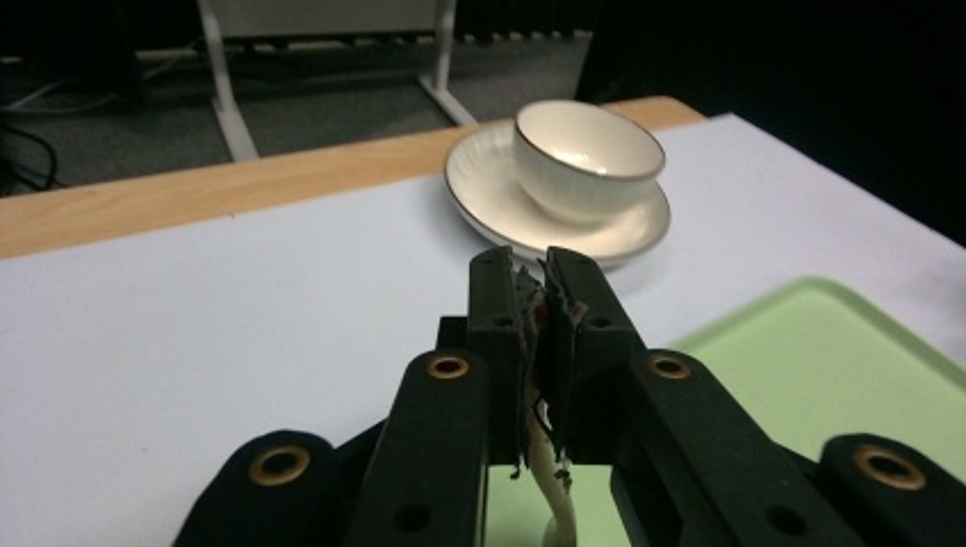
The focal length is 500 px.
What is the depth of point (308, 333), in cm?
29.0
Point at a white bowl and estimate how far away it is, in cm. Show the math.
Location: (588, 156)
Edges: (516, 161), (664, 161)
Size in pixels = 664 − 516 = 148 px
Real size ≈ 11.1 cm
Depth = focal length × real size / size in pixels = 500 × 11.1 / 148 = 37.5 cm
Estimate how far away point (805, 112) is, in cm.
103.2
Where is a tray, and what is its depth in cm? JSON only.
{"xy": [823, 368], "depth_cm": 33.7}
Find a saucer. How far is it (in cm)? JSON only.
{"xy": [502, 210], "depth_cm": 39.5}
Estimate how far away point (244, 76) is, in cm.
179.9
